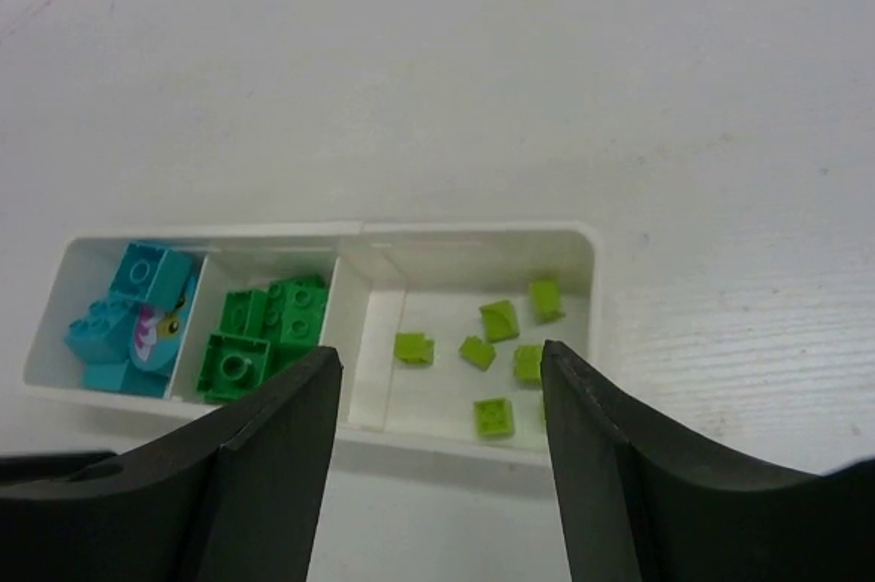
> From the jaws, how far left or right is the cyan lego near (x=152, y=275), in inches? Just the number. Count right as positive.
-6.3
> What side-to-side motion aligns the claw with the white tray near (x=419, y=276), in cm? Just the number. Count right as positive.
-1.6
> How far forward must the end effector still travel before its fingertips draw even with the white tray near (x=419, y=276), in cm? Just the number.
12.3
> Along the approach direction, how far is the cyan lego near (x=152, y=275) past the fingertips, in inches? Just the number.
5.0
